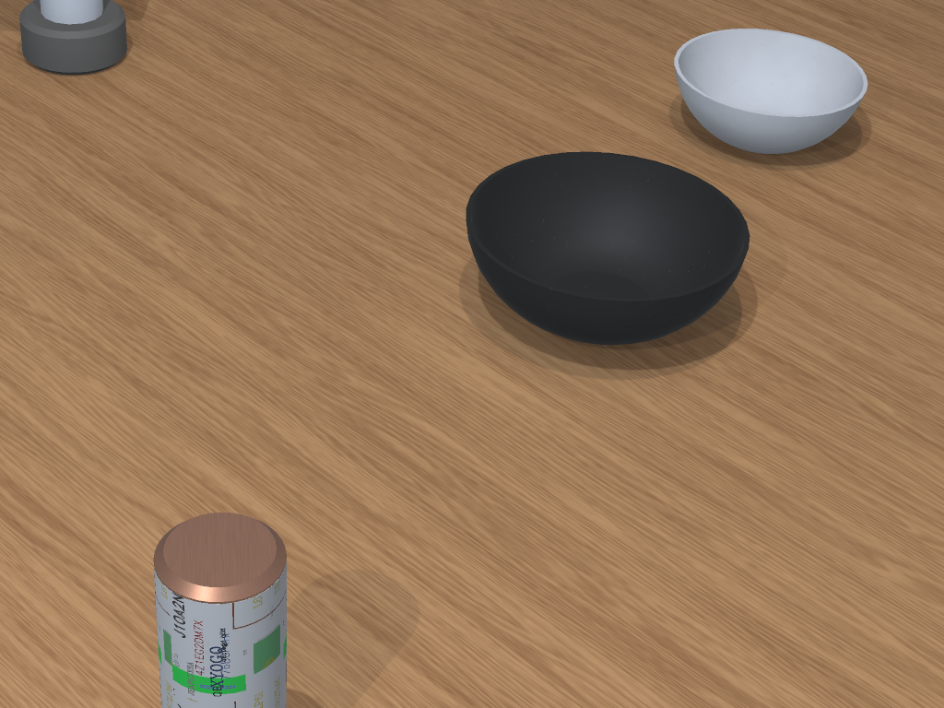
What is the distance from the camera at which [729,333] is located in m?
1.112

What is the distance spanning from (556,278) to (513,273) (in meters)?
0.108

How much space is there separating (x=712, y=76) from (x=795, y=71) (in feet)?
0.206

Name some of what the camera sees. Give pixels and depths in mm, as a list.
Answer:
- bowl (605,244): 1164 mm

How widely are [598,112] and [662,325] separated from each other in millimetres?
334

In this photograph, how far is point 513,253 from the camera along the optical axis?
3.736 feet

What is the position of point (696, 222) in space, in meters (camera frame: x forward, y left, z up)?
(1.143, -0.142, 0.083)

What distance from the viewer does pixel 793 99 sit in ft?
4.421

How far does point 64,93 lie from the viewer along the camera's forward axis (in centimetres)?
130.9

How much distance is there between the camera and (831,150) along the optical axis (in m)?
1.310

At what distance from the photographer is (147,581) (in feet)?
2.958

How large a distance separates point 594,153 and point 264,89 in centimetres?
29.7

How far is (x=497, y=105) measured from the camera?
1.335 m

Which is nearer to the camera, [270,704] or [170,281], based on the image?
[270,704]

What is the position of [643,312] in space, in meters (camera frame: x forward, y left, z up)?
(1.030, -0.097, 0.023)

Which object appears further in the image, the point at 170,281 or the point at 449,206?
the point at 449,206

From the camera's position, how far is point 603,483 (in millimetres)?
986

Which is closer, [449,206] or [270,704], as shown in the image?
[270,704]
